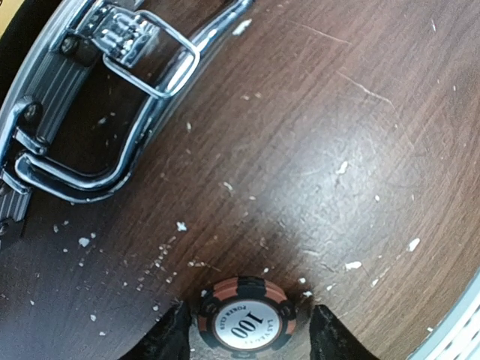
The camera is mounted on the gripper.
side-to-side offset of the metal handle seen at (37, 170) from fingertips Left by 65 mm.
